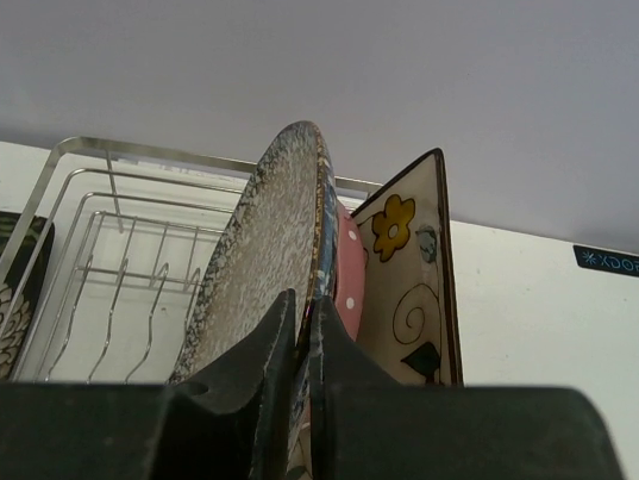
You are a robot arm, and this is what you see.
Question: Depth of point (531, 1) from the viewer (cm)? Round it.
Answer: 36 cm

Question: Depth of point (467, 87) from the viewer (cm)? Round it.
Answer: 43 cm

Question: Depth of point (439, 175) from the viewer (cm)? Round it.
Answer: 29 cm

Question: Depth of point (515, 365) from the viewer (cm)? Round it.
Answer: 49 cm

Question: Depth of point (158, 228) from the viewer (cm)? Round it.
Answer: 49 cm

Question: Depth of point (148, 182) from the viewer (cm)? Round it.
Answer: 52 cm

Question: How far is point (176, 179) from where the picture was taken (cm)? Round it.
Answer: 53 cm

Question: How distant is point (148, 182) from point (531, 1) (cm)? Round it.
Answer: 40 cm

